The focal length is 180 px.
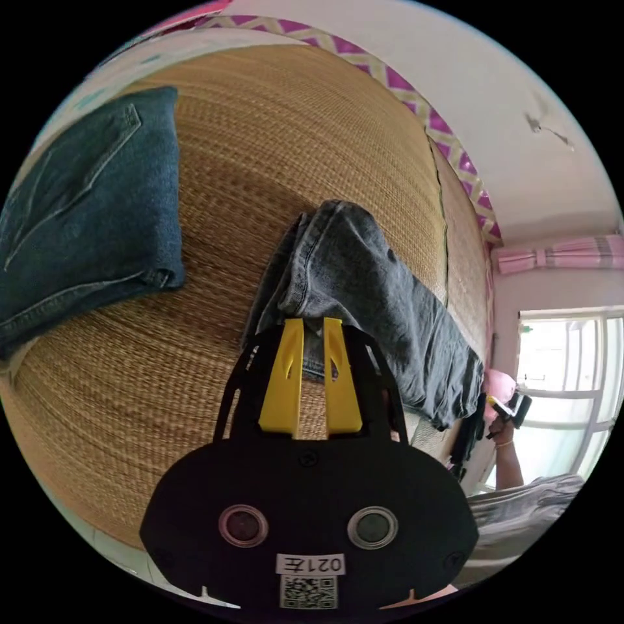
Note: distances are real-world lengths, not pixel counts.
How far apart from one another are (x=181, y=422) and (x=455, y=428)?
1231mm

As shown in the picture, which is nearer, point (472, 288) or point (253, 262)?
point (253, 262)

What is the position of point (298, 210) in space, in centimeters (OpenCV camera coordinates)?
(-2.2, -15.6, 24.0)

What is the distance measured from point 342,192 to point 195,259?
0.271 m

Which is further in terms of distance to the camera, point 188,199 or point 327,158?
point 327,158

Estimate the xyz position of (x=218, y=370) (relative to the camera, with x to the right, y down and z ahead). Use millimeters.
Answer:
(-107, 60, 184)

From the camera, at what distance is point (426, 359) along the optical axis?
408mm

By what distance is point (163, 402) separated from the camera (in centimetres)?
14.9

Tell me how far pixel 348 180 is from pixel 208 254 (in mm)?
296

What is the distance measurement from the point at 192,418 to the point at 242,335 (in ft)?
0.382

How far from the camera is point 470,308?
80.2 centimetres

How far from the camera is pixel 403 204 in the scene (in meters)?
0.399

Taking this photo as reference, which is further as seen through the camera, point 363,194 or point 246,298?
point 363,194

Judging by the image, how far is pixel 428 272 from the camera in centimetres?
43.5

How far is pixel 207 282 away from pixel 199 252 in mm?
36

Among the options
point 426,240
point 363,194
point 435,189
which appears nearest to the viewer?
point 363,194

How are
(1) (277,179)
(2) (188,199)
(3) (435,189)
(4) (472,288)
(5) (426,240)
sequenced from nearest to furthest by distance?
(2) (188,199) → (1) (277,179) → (5) (426,240) → (3) (435,189) → (4) (472,288)

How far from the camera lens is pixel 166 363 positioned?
0.155 metres

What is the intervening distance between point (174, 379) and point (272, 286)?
6.15 inches

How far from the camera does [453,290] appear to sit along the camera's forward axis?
588 mm

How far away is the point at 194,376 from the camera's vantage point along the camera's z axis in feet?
0.558

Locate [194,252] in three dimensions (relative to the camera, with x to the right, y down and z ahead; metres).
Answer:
(-0.135, -0.073, 0.172)

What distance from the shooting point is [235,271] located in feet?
0.648
